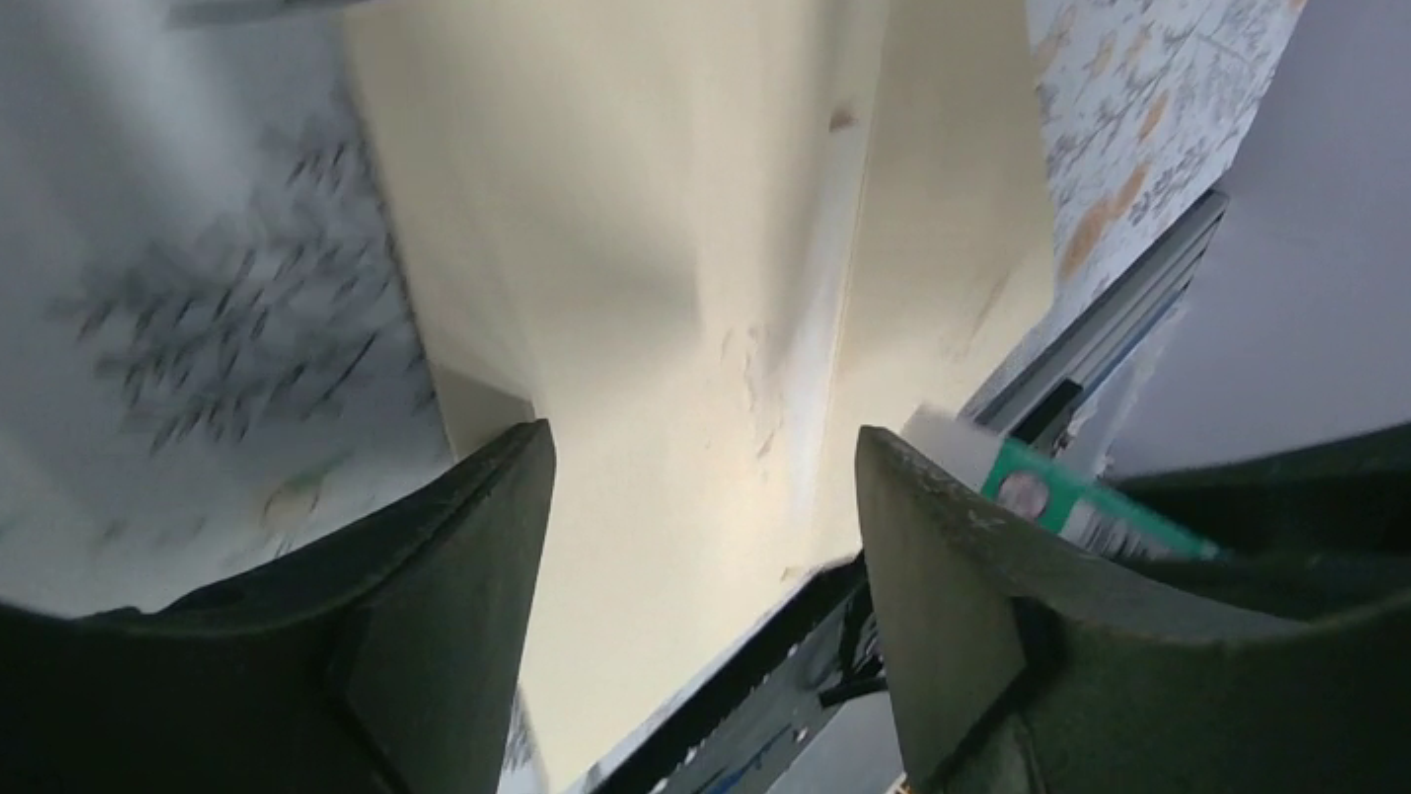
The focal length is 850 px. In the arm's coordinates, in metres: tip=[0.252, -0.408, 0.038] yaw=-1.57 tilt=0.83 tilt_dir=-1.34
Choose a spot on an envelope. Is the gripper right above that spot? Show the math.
Envelope: pixel (699, 210)
Spot straight below the gripper: (607, 379)
Error right in the image ≈ 0.024 m
Error up in the image ≈ 0.027 m
Image right, in the arm's axes = (cos(yaw), sin(yaw)) = (cos(-1.57), sin(-1.57)) = (0.001, -1.000)
Image up, in the arm's axes = (-sin(yaw), cos(yaw)) = (1.000, 0.001)
Move = error right * image right + error up * image up = 0.024 * (0.001, -1.000) + 0.027 * (1.000, 0.001) = (0.027, -0.024) m
Goal = tip + move = (0.252, -0.408) + (0.027, -0.024) = (0.279, -0.432) m
Distance to move = sqrt(0.027^2 + (-0.024)^2) = 0.036 m
Lined up (within 0.02 m)? 0.036 >= 0.02, so no
